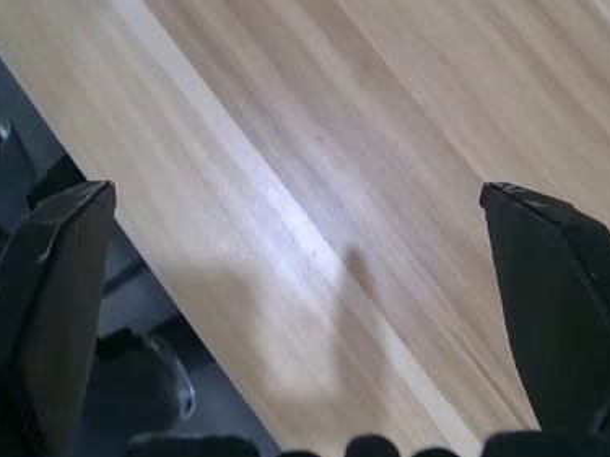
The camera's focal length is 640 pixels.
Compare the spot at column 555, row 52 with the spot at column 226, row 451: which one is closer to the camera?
spot at column 226, row 451
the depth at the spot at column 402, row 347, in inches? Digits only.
8.8
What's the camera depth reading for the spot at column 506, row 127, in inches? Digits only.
9.3
